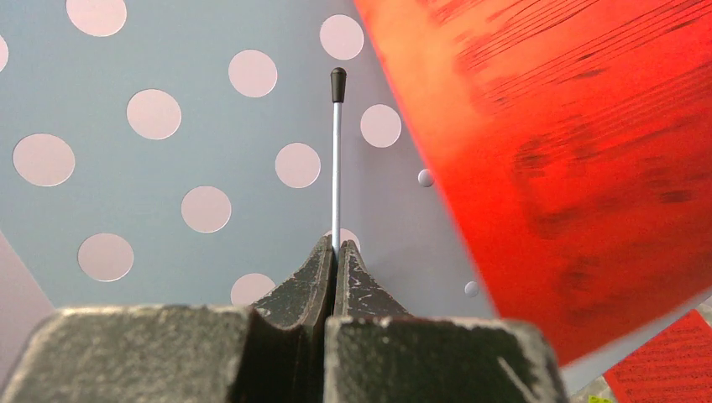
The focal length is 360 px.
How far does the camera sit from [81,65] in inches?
5.41

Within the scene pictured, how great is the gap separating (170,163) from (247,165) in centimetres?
3.1

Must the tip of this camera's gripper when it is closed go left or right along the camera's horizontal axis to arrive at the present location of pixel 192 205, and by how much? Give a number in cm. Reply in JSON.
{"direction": "left", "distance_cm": 6.2}

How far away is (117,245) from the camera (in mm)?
146

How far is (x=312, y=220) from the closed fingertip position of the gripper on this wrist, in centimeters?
2.4

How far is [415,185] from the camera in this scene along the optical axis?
178mm

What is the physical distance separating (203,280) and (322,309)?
9.5cm

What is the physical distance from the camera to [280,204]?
0.162 metres

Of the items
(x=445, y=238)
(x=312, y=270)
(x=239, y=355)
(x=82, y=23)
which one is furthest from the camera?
(x=445, y=238)

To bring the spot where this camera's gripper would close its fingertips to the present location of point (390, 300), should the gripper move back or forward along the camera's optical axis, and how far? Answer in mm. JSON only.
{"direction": "back", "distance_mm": 64}

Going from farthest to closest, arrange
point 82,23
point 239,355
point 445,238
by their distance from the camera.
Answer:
point 445,238, point 82,23, point 239,355

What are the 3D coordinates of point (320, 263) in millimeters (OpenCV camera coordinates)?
(-11, 18, 113)

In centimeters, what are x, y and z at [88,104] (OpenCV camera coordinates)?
(-10.3, -3.9, 13.9)

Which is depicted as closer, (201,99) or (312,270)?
(312,270)

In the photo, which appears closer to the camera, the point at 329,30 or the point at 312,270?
the point at 312,270

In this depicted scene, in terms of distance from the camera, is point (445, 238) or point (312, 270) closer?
point (312, 270)

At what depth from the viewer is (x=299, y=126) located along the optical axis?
0.530ft

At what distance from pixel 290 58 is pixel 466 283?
14.1cm

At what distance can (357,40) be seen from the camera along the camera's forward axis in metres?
0.165

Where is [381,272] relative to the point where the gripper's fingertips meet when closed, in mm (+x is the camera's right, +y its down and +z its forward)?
(19, 16, 29)

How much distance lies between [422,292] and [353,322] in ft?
0.522

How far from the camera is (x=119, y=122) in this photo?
0.467ft

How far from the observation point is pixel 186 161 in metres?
0.150

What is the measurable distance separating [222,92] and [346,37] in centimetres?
6.0

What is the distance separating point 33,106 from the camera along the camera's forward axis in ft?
0.440

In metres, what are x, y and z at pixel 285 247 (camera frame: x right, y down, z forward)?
(-0.031, 0.020, 0.165)

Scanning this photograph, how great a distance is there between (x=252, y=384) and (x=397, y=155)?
0.147m
